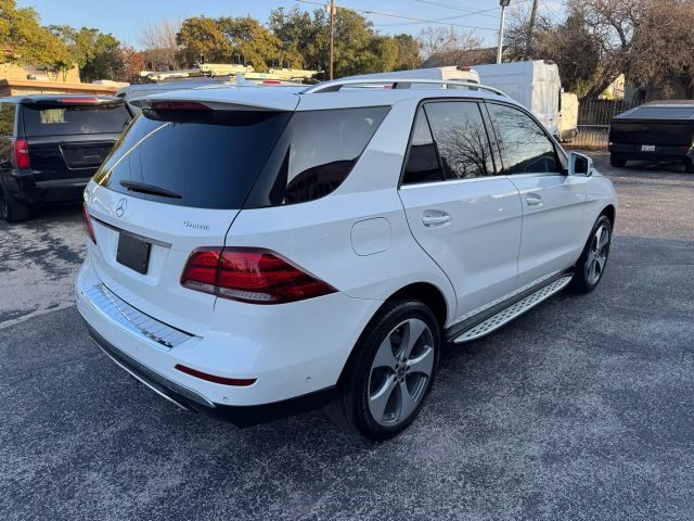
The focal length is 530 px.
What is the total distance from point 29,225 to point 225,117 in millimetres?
6729

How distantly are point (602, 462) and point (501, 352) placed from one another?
4.11ft

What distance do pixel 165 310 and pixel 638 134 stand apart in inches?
543

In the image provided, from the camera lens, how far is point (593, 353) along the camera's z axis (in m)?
3.80

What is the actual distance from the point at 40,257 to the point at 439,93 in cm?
516

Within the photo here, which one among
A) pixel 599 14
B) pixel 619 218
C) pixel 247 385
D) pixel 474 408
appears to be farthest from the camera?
pixel 599 14

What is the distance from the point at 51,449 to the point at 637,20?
26.1 m

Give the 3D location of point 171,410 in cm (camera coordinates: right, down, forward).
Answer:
(-102, 88, 308)

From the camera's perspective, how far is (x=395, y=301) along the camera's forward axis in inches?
103

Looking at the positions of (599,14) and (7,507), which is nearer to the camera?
(7,507)

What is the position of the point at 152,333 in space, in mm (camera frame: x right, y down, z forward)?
(-876, 330, 2377)

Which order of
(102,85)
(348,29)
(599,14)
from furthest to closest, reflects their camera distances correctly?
(348,29) → (102,85) → (599,14)

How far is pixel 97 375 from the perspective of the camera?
3.48m

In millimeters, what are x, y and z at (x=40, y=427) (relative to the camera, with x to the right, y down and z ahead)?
(-1700, 924, 2930)

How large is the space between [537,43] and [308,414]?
89.7 ft

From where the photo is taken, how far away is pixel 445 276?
2.88 m

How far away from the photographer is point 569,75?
25.4 meters

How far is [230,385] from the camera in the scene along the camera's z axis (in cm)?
211

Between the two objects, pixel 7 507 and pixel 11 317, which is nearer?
pixel 7 507

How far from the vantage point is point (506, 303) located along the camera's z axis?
3.61m

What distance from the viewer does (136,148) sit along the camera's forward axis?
2.77 m

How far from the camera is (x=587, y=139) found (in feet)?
65.0

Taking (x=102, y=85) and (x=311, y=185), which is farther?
(x=102, y=85)
